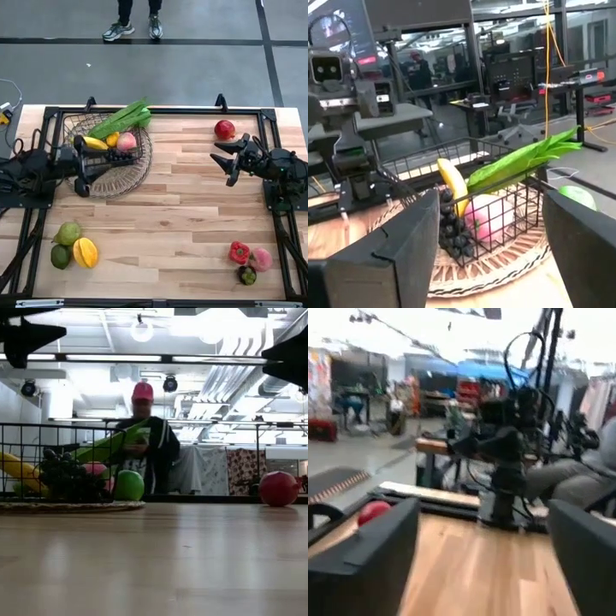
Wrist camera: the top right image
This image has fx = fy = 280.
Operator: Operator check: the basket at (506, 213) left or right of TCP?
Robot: right
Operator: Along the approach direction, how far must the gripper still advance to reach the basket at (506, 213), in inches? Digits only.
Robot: 11.2
